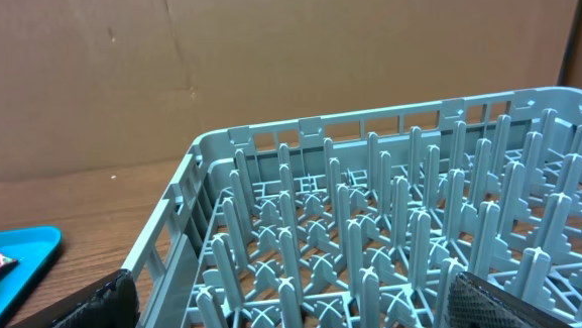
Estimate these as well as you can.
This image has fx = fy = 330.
closest between point (x=261, y=4) and point (x=530, y=109): point (x=530, y=109)
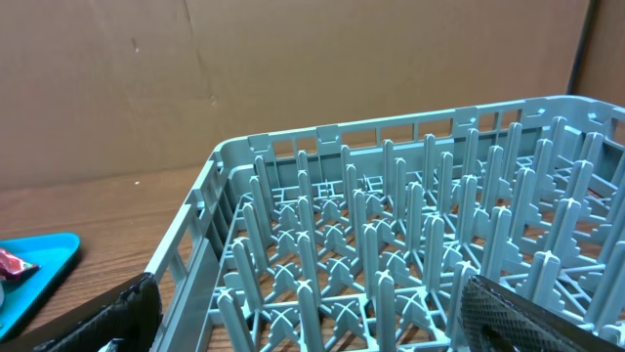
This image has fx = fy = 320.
closest between point (x=309, y=16) and point (x=541, y=108): point (x=541, y=108)
